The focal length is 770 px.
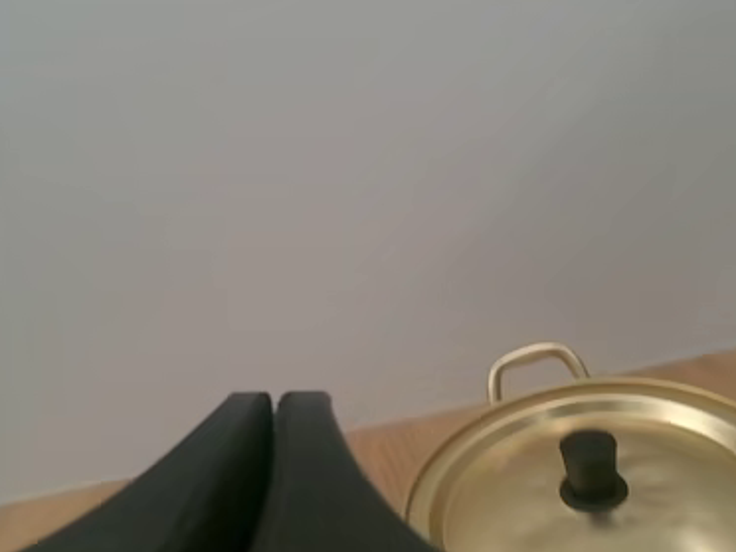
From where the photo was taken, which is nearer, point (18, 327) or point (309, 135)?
point (309, 135)

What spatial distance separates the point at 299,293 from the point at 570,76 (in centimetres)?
21.8

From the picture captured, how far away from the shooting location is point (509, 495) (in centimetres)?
34.1

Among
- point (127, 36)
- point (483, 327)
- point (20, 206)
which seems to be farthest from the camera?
point (483, 327)

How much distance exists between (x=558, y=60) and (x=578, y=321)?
6.91 inches

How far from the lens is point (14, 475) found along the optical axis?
562mm

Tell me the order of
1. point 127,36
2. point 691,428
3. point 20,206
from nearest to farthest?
point 691,428, point 127,36, point 20,206

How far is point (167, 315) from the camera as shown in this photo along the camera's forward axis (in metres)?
0.513

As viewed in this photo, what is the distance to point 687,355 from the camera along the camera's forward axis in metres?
0.535

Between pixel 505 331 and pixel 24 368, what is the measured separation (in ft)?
1.080

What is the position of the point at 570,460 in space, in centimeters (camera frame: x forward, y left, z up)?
(31.2, -8.2, -7.4)

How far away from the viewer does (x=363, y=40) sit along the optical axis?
447 mm

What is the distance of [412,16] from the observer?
442 millimetres

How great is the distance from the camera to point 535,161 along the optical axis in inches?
18.80

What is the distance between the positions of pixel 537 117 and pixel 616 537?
259mm

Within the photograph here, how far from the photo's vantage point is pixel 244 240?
493 millimetres

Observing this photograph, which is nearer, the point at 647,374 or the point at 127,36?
the point at 127,36

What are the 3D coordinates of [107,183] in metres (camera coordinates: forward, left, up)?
(0.476, 0.161, 0.058)

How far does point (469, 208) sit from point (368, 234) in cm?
6.6

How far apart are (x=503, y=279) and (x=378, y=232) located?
0.292 feet

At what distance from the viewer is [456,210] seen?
489 mm

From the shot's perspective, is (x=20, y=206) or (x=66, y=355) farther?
(x=66, y=355)

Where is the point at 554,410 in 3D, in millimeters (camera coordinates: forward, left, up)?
(391, -94, -68)
